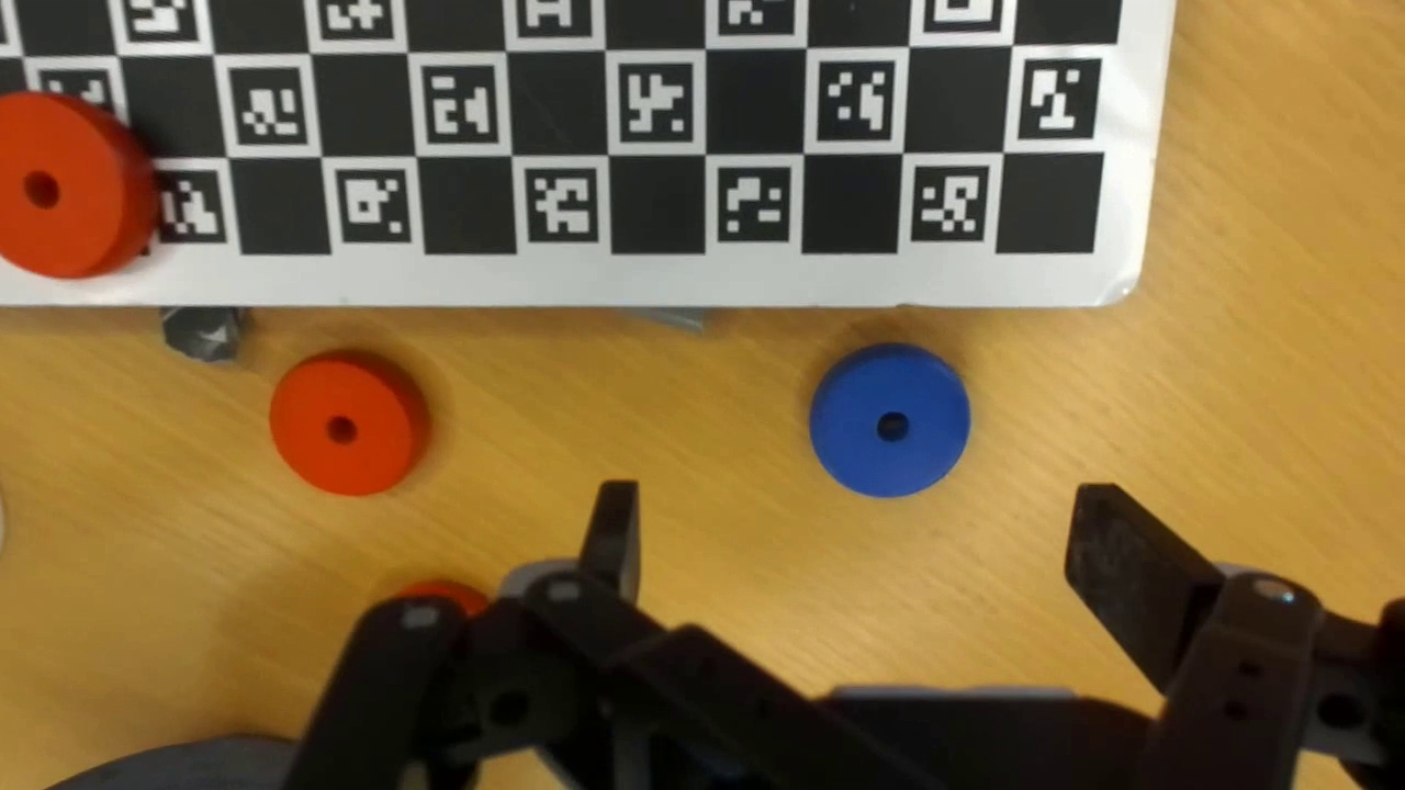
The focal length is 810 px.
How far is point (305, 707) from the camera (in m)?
0.235
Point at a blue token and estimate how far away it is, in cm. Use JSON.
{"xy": [867, 439], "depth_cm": 19.3}
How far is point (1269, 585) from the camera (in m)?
0.116
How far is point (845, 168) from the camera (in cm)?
16.4
